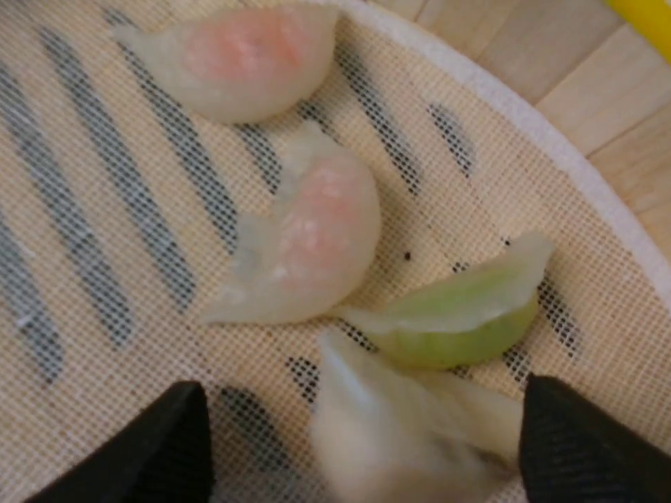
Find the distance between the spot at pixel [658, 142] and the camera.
Close to 122 millimeters.

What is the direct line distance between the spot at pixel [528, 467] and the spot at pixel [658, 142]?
Around 66 millimeters, point to point.

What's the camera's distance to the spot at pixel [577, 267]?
Roughly 134 millimeters from the viewpoint.

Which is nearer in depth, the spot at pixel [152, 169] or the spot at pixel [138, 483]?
the spot at pixel [138, 483]

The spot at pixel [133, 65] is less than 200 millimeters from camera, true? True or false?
True.

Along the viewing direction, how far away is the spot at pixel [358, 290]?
Looks like 129 millimeters.

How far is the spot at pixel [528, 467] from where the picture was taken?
114 millimeters, roughly.

